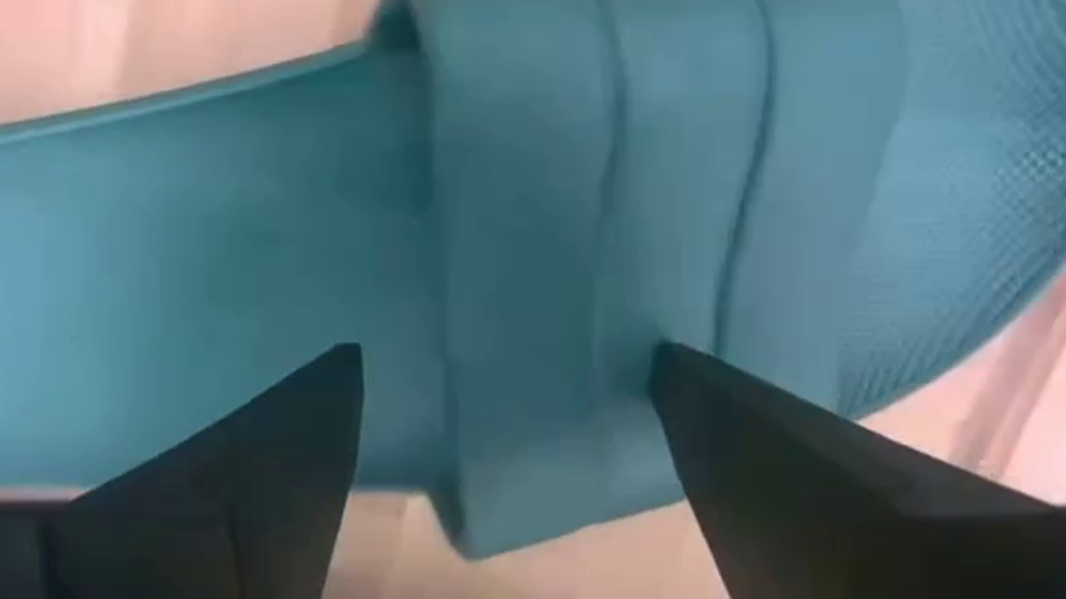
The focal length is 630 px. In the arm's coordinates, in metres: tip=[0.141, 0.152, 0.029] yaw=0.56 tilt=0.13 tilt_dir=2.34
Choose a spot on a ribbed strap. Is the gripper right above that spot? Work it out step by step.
Ribbed strap: at (623, 195)
Going straight down, the gripper lands at: (521, 360)
Gap right in the image ≈ 0.017 m
Gap up in the image ≈ 0.029 m
Image right, in the arm's axes = (cos(yaw), sin(yaw)) = (cos(0.56), sin(0.56)) = (0.847, 0.531)
Image up, in the arm's axes = (-sin(yaw), cos(yaw)) = (-0.531, 0.847)
Move = gap right · image right + gap up · image up = 0.017 · (0.847, 0.531) + 0.029 · (-0.531, 0.847) = (-0.001, 0.034) m
New position = tip + move = (0.141, 0.152) + (-0.001, 0.034) = (0.140, 0.186) m
Length of the move = √((-0.001)² + 0.034²) = 0.034 m
Lined up (within 0.02 m)? 0.034 ≥ 0.02, so no
